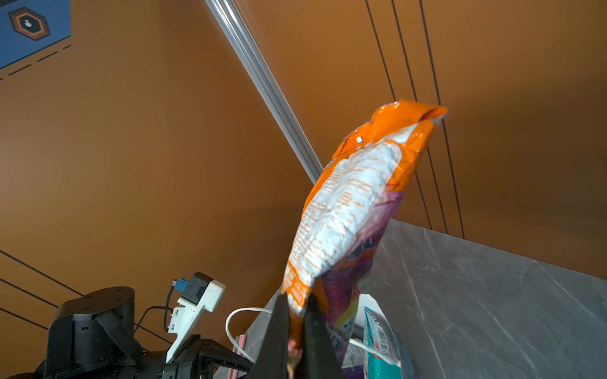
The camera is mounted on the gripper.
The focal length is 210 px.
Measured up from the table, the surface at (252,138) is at 40.5 cm.
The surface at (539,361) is 0.0 cm above the table.
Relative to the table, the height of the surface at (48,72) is 72.6 cm.
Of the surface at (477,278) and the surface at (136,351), the surface at (477,278) is lower.
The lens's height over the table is 53.8 cm.
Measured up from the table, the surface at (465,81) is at 37.4 cm.
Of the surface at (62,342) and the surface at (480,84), the surface at (480,84) is lower.
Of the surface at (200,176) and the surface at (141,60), the surface at (141,60) is higher.
